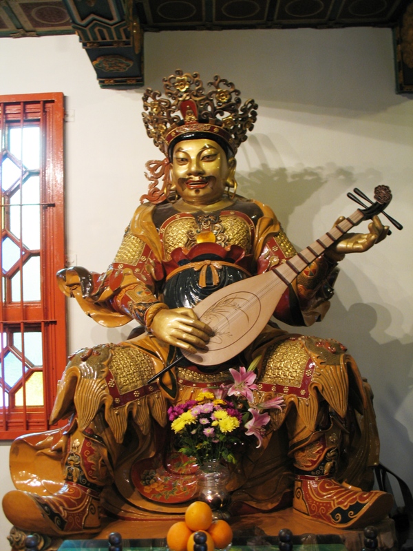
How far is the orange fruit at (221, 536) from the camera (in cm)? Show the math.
Edges: (220, 519), (220, 549)
True span: about 8.0 cm
Apparent span = 549 - 519 = 30 px
Focal length: about 610 px
Depth = focal length * true span / apparent span = 610 * 8.0 / 30 = 162.7 cm
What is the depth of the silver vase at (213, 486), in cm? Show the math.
Edges: (214, 459), (216, 518)
True span: about 19.7 cm
Apparent span = sqrt((216 - 214)^2 + (518 - 459)^2) = 59 px
Depth = focal length * true span / apparent span = 610 * 19.7 / 59 = 203.7 cm
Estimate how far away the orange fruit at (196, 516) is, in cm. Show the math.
Edges: (198, 501), (198, 530)
True span: about 8.0 cm
Apparent span = 530 - 501 = 29 px
Depth = focal length * true span / apparent span = 610 * 8.0 / 29 = 168.3 cm
